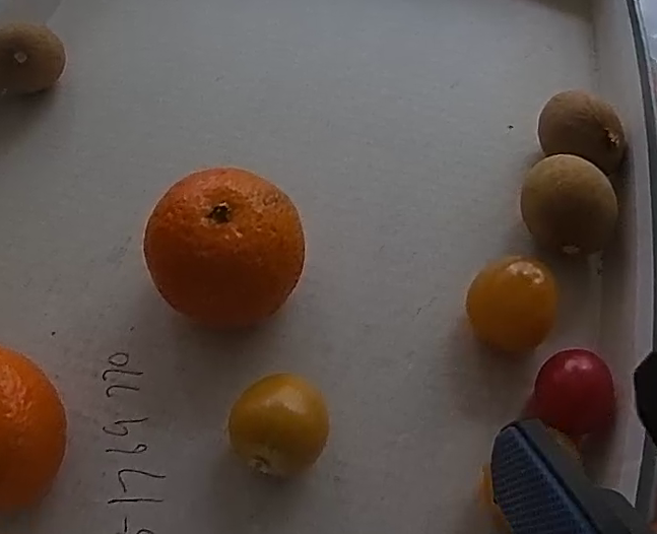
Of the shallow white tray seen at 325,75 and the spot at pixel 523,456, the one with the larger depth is the shallow white tray seen at 325,75.
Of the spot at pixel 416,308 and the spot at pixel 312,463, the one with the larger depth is the spot at pixel 416,308.
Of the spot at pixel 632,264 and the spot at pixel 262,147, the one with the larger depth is the spot at pixel 262,147.
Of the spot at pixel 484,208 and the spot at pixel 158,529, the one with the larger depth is the spot at pixel 484,208.
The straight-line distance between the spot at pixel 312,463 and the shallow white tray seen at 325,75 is 12 centimeters.
